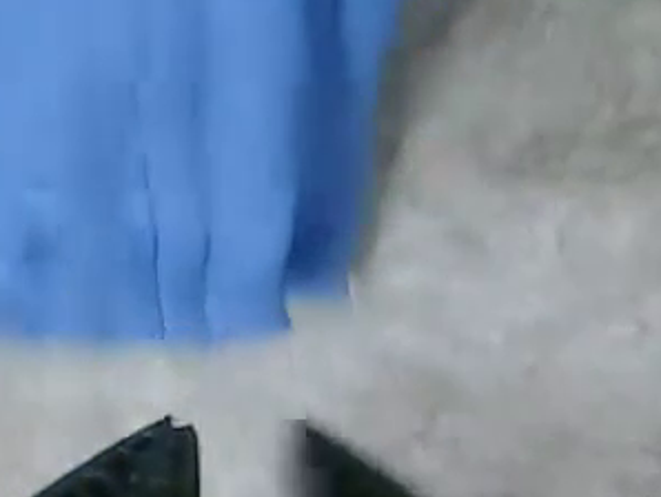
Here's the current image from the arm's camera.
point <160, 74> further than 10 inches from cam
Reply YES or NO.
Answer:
NO
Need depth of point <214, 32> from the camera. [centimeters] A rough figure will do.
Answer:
The camera sees point <214, 32> at a depth of 14 centimeters.
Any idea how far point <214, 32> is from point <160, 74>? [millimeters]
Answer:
The distance of point <214, 32> from point <160, 74> is about 11 millimeters.
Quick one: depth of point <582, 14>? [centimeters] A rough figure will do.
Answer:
The distance between the lens and point <582, 14> is 14 centimeters.
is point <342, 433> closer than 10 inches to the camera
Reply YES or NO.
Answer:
YES
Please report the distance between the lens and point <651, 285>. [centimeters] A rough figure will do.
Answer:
Seen from the camera, point <651, 285> lies at a depth of 16 centimeters.
